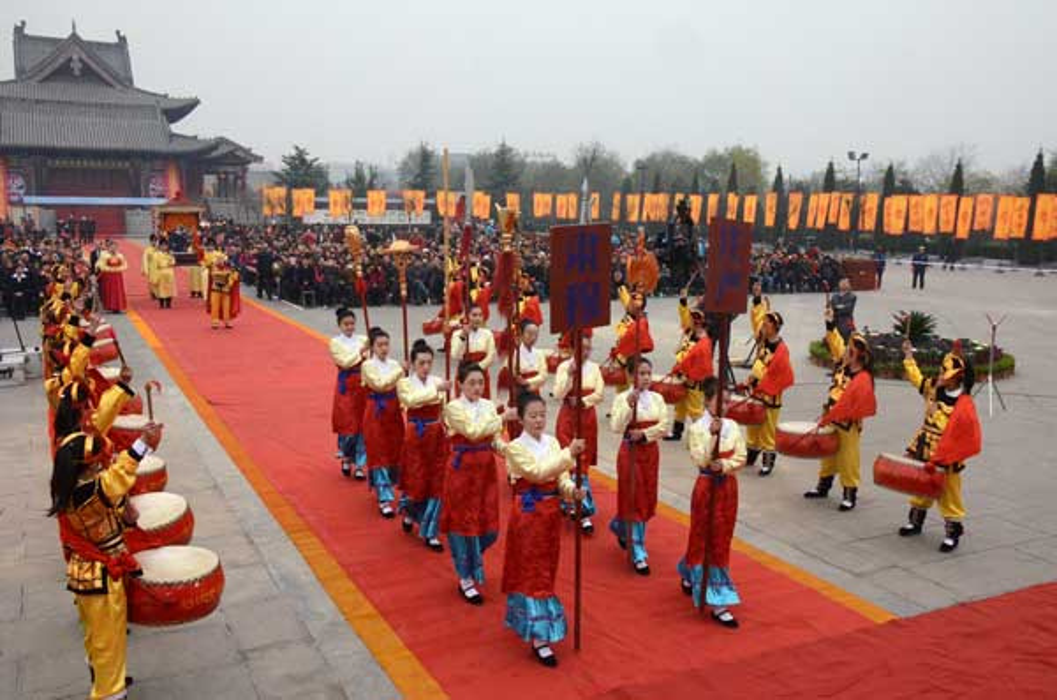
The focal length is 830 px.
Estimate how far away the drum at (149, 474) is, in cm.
607.4
